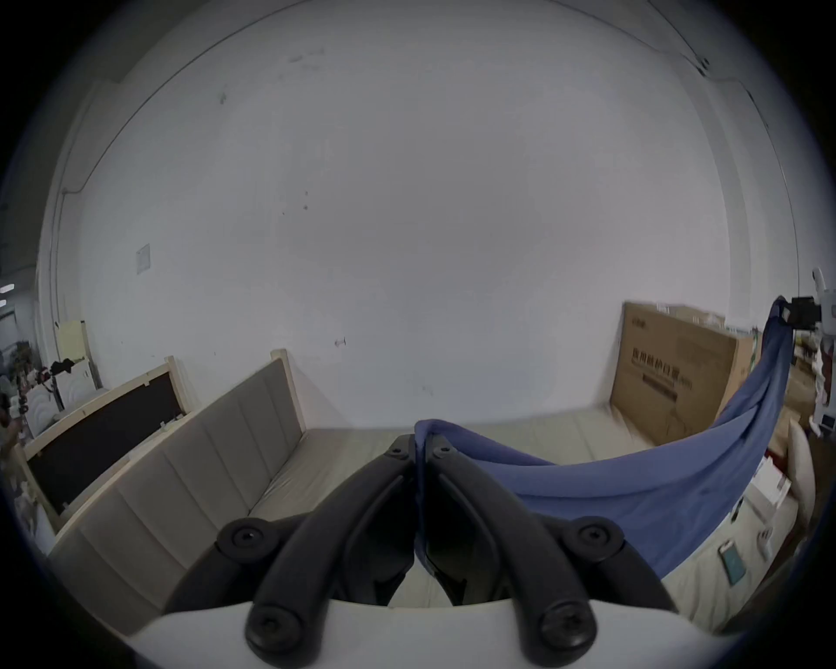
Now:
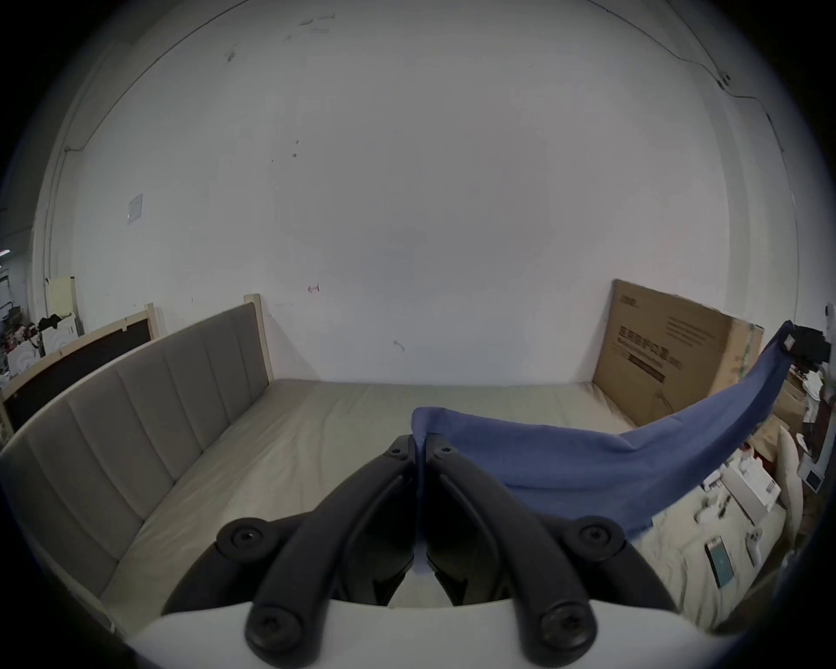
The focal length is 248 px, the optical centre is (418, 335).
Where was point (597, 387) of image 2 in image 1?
[615, 407]
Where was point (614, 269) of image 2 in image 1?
[623, 294]
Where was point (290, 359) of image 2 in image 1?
[321, 410]
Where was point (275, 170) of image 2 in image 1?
[288, 226]
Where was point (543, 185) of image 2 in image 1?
[552, 222]
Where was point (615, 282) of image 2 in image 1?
[625, 305]
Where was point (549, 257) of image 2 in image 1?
[563, 293]
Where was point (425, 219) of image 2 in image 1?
[443, 269]
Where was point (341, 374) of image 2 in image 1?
[373, 420]
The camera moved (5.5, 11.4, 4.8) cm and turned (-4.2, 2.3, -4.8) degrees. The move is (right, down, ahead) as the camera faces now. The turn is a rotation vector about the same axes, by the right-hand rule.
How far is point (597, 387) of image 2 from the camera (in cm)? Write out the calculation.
In image 1: (615, 407)
Lens distortion: too large to triangulate
Depth: about 94.8 cm
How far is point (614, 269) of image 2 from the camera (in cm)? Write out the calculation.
In image 1: (623, 294)
Lens distortion: too large to triangulate
Depth: about 84.6 cm
